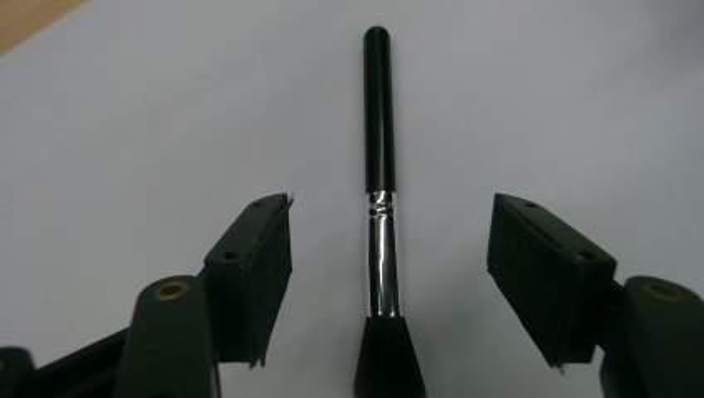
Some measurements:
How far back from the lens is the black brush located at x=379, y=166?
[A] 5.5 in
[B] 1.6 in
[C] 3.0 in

A

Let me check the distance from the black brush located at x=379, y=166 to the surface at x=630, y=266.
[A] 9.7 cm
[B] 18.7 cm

A

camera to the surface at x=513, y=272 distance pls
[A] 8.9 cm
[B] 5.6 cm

A

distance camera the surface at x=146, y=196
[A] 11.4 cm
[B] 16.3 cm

B

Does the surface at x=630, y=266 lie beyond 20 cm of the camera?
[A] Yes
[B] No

B

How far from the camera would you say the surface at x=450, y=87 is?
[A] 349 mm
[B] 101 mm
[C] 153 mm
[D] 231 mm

C

